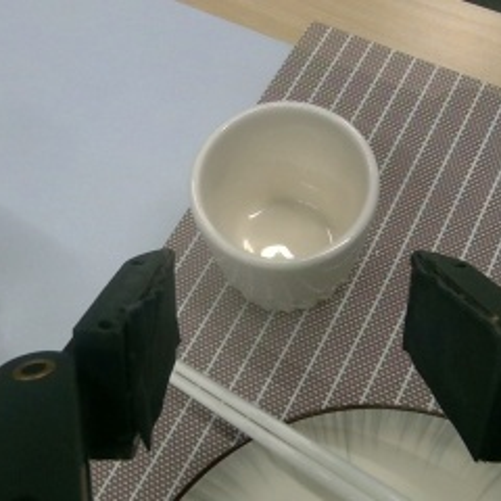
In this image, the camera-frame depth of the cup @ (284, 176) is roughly 20.1 centimetres.
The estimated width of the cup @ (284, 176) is 5.9 centimetres.
